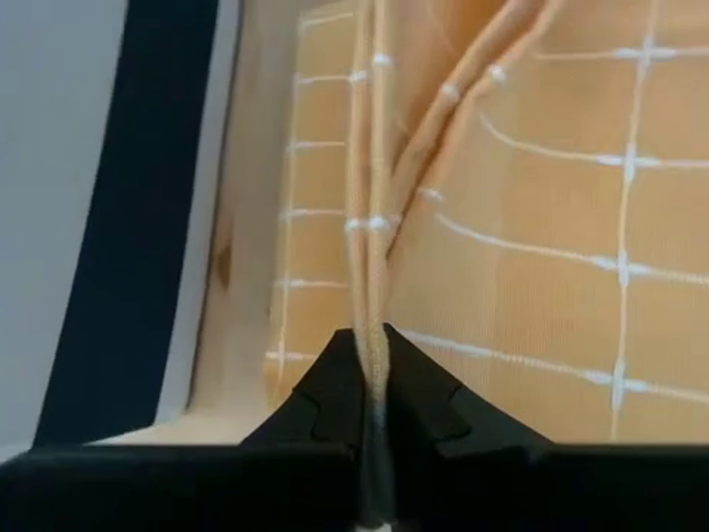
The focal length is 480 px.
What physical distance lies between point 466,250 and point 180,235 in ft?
0.459

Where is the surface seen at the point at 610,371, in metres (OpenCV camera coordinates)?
(0.090, 0.037, 0.175)

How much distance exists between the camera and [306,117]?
0.251 m

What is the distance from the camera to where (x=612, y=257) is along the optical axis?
182 millimetres

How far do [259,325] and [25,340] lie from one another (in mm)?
107

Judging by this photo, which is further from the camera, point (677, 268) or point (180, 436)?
point (180, 436)

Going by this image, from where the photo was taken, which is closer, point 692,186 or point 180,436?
point 692,186

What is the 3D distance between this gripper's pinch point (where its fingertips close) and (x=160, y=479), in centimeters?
7.7

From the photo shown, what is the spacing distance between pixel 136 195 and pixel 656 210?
0.679 ft

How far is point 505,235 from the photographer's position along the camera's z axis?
0.641 feet

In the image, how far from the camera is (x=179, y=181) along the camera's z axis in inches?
9.19

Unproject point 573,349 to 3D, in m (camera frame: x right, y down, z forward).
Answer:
(0.080, 0.030, 0.180)

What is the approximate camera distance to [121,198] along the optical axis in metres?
0.196

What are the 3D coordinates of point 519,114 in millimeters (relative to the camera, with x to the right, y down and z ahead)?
(67, -62, 202)

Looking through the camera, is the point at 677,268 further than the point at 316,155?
No

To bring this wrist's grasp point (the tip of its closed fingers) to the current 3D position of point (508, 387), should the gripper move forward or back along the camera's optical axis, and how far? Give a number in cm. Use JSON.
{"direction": "forward", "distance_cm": 7.4}

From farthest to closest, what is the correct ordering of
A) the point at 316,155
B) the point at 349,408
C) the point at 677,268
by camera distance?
the point at 316,155
the point at 677,268
the point at 349,408

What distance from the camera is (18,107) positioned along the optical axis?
14.9 cm

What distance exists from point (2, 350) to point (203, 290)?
11.4 cm

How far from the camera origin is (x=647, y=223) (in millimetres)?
180

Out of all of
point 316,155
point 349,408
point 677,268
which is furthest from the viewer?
point 316,155

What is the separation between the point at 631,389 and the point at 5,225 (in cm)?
22.0

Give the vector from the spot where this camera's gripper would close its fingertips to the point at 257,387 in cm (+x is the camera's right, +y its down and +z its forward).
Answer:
(-5.0, 4.1, 12.6)

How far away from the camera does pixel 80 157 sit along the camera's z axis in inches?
6.87

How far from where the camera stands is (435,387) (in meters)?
0.077

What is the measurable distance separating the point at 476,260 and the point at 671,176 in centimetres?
7.4

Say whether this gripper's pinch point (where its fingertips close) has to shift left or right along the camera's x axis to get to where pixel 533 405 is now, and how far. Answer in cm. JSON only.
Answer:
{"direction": "right", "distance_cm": 6.4}
